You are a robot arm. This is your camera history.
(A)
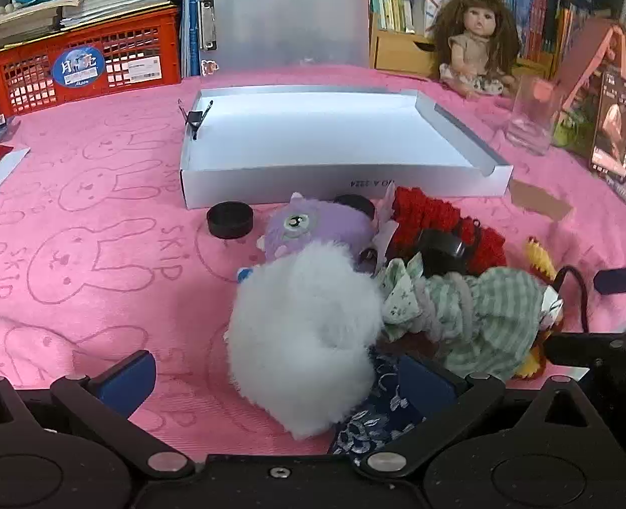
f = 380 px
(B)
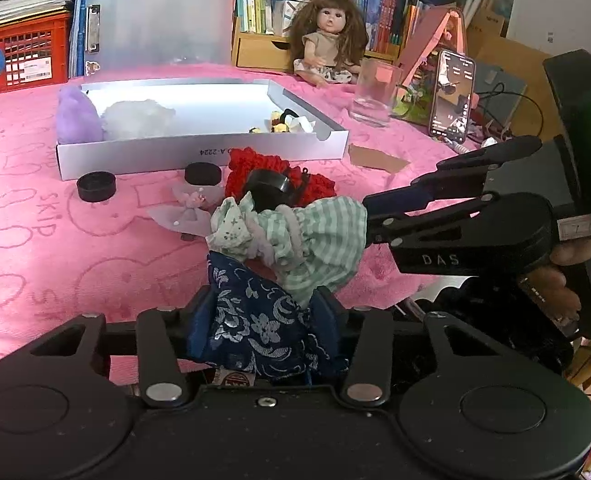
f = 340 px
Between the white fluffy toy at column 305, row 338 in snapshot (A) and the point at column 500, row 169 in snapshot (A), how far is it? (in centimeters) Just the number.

26.3

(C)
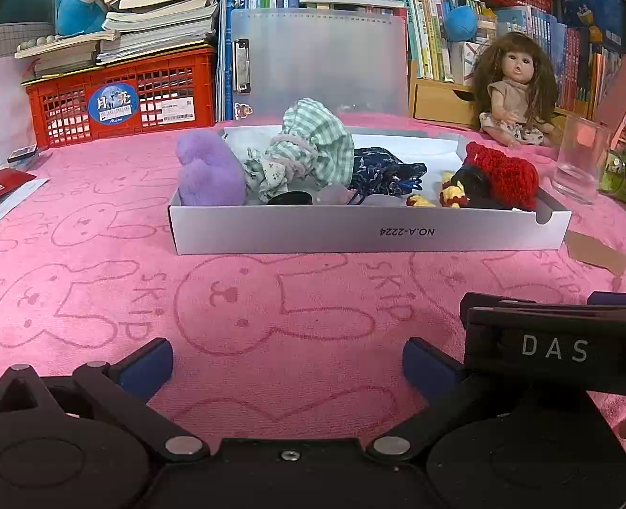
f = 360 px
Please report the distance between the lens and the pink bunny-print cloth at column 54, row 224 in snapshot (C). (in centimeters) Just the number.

25.9

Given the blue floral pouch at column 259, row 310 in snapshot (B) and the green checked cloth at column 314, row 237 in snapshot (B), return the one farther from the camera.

green checked cloth

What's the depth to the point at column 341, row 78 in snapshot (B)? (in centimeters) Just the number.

73.3

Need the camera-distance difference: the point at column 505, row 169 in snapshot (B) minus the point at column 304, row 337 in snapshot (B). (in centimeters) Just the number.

4.1

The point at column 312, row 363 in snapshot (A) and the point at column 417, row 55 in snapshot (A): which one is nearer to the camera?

point at column 312, row 363 in snapshot (A)

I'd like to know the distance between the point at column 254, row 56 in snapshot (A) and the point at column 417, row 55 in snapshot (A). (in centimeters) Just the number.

33.7

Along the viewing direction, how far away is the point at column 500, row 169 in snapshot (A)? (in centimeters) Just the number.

31.4

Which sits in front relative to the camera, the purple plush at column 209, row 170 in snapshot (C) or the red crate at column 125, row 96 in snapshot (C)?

purple plush

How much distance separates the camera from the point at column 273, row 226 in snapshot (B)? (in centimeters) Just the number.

19.3

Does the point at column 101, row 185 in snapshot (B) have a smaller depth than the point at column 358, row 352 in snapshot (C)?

no

